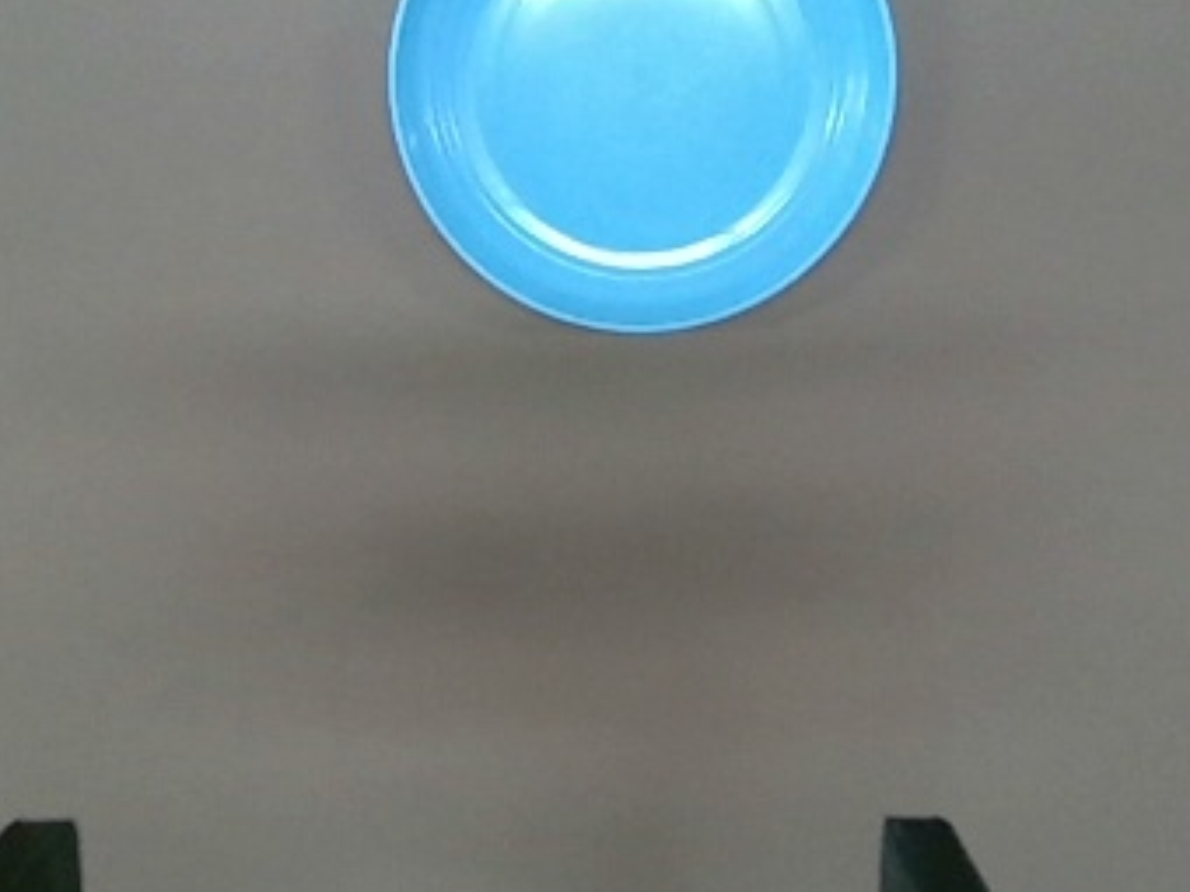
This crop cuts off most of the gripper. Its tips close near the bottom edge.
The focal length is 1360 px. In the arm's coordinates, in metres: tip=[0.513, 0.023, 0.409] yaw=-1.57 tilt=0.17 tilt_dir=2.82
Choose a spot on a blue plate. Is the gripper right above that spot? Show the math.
Blue plate: at (642, 57)
Where the gripper would land: (598, 239)
Gap right in the picture ≈ 0.019 m
Gap up in the picture ≈ 0.073 m
Picture right, in the arm's axes = (cos(yaw), sin(yaw)) = (cos(-1.57), sin(-1.57)) = (0.001, -1.000)
Picture up, in the arm's axes = (-sin(yaw), cos(yaw)) = (1.000, 0.001)
Move = gap right × picture right + gap up × picture up = 0.019 × (0.001, -1.000) + 0.073 × (1.000, 0.001) = (0.073, -0.019) m
Goal = tip + move = (0.513, 0.023) + (0.073, -0.019) = (0.586, 0.004) m
Length of the move = √(0.073² + (-0.019)²) = 0.075 m
Lined up (within 0.02 m)? 0.075 ≥ 0.02, so no
